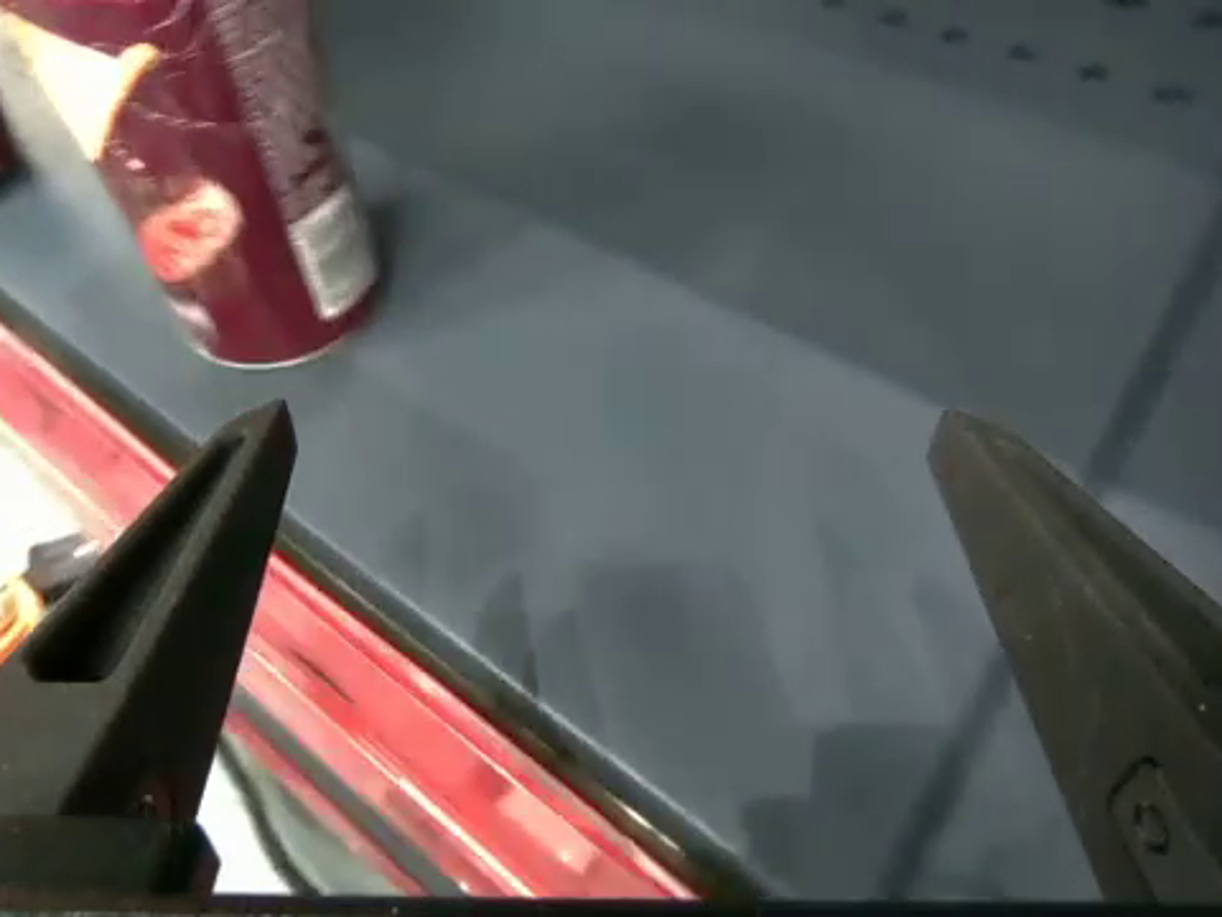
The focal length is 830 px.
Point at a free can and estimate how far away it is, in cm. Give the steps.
Pixel: (245, 189)
Opposite edges: (115, 201), (321, 83)
Apparent size = √((321 - 115)² + (201 - 83)²) = 237 px
Actual size ≈ 6.0 cm
Depth = focal length · actual size / apparent size = 830 · 6.0 / 237 = 21.0 cm
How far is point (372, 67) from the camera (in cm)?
36.2
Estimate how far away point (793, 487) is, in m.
0.227
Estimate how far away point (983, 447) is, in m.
0.108
